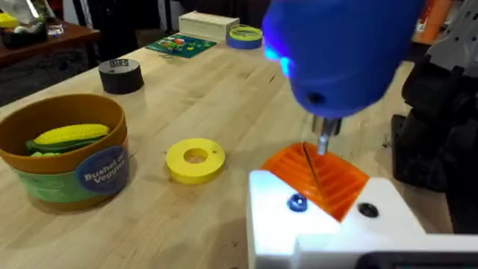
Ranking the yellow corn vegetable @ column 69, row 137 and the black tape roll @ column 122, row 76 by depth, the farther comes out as the black tape roll.
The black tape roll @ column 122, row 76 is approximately 8.3 cm in width.
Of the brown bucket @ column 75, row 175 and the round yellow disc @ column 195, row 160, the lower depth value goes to the brown bucket.
